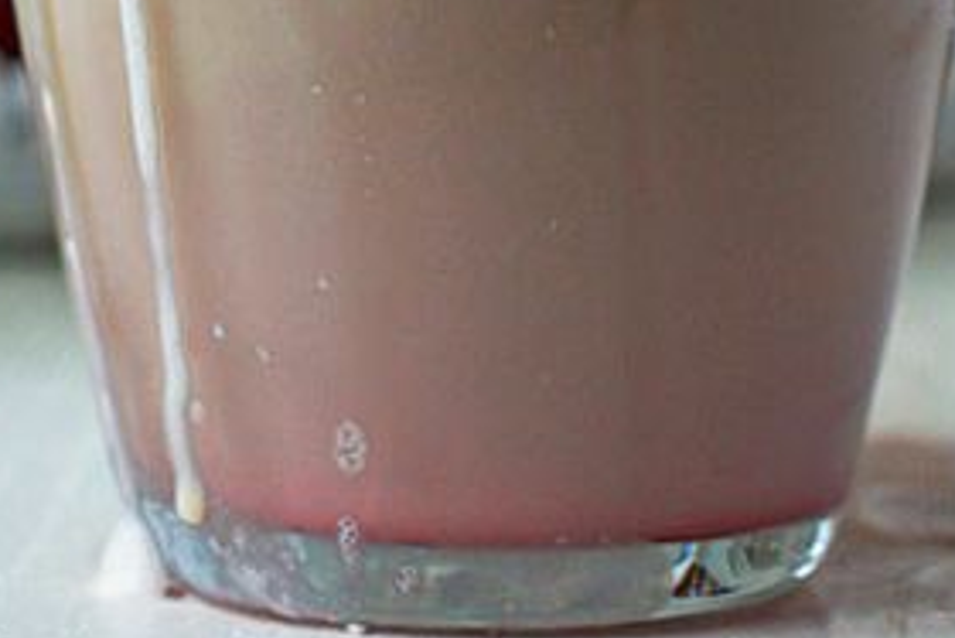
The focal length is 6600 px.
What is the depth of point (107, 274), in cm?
52.1
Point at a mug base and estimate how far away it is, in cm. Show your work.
Pixel: (475, 574)
Opposite edges: (162, 561), (810, 574)
Span in the image = √((810 - 162)² + (574 - 561)²) = 648 px
Real span ≈ 5.0 cm
Depth = focal length × real span / span in the image = 6600 × 5.0 / 648 = 50.9 cm
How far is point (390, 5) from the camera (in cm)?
49.9
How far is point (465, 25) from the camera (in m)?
0.50
